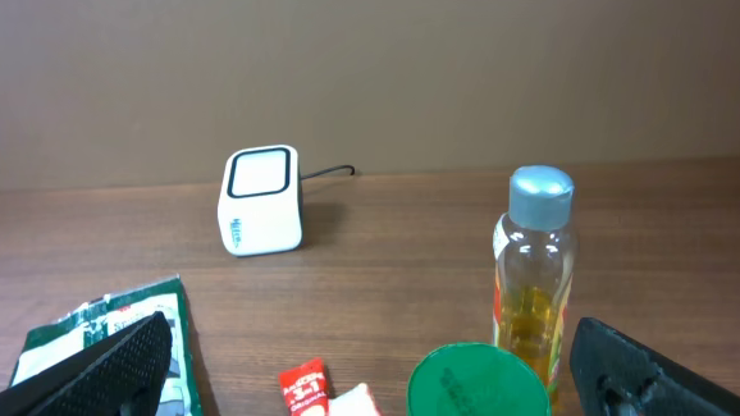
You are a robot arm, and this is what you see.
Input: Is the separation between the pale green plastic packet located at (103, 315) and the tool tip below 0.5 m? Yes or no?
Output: Yes.
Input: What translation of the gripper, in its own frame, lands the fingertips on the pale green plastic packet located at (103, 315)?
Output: Left: 0.254 m, down: 0.202 m and forward: 0.227 m.
